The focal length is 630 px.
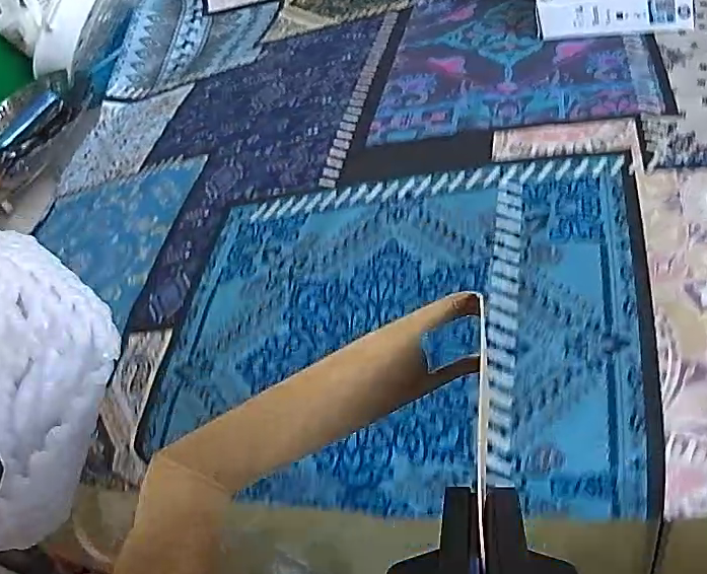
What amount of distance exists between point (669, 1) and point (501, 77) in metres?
0.13

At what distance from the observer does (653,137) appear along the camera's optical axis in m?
0.32

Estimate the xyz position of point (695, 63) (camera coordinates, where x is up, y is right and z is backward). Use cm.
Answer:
(15.6, 21.7, -35.2)

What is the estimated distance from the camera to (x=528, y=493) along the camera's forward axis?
0.24m

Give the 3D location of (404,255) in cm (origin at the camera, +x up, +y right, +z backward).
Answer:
(1.7, 2.6, -32.7)

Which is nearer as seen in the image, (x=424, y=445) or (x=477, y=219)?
(x=424, y=445)

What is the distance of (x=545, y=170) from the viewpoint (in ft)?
1.08

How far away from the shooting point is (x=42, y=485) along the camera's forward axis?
158mm

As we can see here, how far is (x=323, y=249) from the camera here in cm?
35.4

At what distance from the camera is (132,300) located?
15.63 inches

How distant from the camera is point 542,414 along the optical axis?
0.787 feet

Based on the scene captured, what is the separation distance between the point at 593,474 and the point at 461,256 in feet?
0.43

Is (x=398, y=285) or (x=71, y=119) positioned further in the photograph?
(x=71, y=119)

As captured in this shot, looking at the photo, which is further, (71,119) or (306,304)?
(71,119)

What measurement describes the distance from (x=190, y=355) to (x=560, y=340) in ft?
0.66

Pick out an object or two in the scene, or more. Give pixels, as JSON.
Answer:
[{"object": "flattened brown cardboard carton", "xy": [243, 464]}]

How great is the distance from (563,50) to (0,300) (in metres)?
0.39

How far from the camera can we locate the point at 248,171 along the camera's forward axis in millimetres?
440
